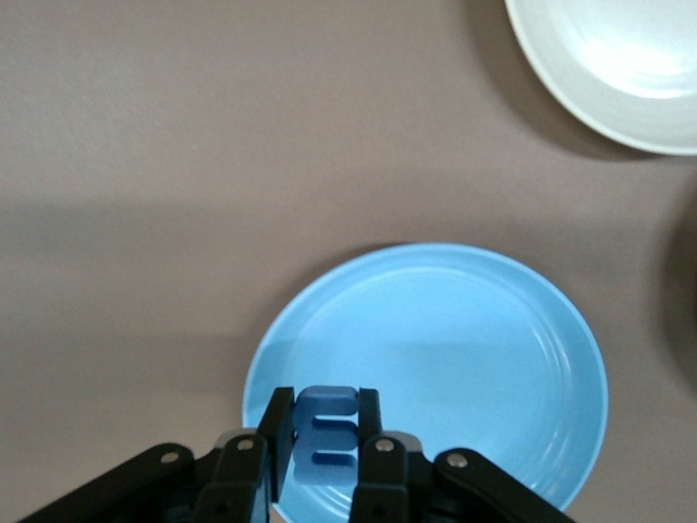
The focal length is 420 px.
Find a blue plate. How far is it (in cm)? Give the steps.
Pixel: (480, 359)
Edges: (279, 315), (607, 401)
Size in pixels = √((607 - 279)² + (401 - 315)²) = 339 px
True size ≈ 18.1 cm
Distance from the camera = focal length × true size / size in pixels = 420 × 18.1 / 339 = 22.4 cm
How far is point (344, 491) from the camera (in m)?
0.258
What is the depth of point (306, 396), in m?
0.149
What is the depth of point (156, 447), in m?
0.118
